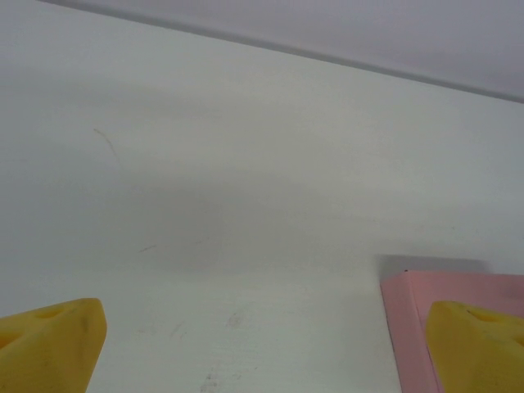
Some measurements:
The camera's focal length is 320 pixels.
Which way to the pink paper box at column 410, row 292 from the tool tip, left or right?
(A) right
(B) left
A
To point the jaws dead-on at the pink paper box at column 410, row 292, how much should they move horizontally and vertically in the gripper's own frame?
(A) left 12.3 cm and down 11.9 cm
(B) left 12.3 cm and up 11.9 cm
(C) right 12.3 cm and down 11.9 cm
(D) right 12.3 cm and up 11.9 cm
C
